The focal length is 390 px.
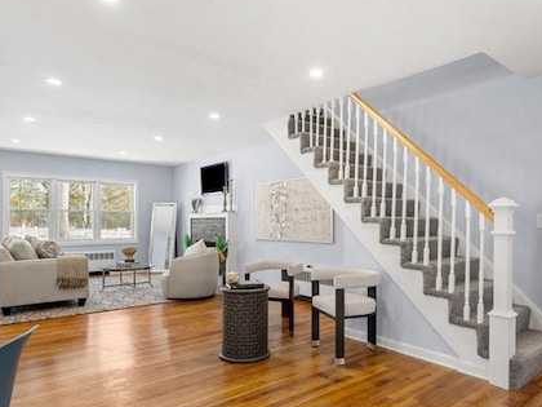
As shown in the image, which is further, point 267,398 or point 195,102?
point 195,102

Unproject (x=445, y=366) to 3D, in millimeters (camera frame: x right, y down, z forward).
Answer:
(1431, 1329, 2996)

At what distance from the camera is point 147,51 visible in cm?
315

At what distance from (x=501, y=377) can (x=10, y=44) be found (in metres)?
4.40

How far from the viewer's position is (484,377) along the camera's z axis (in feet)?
8.96

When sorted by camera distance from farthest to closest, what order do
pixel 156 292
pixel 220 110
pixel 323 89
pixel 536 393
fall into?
pixel 156 292
pixel 220 110
pixel 323 89
pixel 536 393

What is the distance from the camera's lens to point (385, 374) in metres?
2.90

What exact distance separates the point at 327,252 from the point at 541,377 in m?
3.20

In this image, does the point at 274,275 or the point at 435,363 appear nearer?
the point at 435,363

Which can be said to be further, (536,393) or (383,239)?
(383,239)

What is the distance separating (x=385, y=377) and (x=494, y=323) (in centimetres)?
90

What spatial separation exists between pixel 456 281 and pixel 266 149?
426cm

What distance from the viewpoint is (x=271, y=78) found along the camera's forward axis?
11.8 ft

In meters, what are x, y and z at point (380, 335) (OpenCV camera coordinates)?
(1.05, 1.27, 3.58)

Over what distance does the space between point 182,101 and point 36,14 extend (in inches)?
74.2

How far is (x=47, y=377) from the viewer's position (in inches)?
120

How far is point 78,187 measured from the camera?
8.72m

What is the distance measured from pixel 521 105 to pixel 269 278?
4.50 m

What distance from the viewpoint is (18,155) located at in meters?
8.03

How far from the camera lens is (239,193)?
7438 millimetres

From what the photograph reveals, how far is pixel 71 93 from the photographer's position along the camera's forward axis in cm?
431

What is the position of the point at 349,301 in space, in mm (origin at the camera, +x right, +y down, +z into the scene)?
(699, 873, 3344)

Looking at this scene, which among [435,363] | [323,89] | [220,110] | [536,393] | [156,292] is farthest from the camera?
[156,292]
